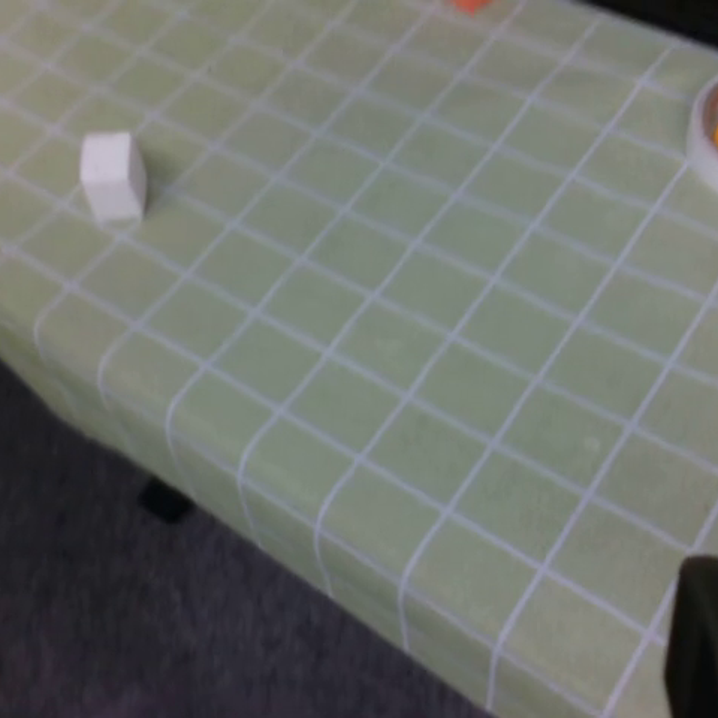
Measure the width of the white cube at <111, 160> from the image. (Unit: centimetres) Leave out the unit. 3.7
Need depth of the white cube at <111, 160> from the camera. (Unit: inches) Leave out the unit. 19.3
